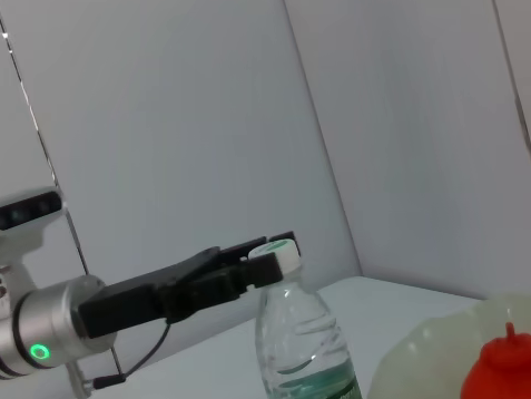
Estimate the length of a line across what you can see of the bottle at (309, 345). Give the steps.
Physical span ≈ 5.8 cm
Edge pixels: (259, 360), (342, 336)
Span in pixels = √((342 − 259)² + (360 − 336)²) = 86 px
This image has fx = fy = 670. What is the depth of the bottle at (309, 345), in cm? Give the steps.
Depth = focal length × physical span ÷ span in pixels = 670 × 5.8 ÷ 86 = 45.2 cm
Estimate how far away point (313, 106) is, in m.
0.97
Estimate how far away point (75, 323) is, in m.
0.47
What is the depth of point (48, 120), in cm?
82.1
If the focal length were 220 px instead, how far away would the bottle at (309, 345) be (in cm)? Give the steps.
Depth = focal length × physical span ÷ span in pixels = 220 × 5.8 ÷ 86 = 14.8 cm
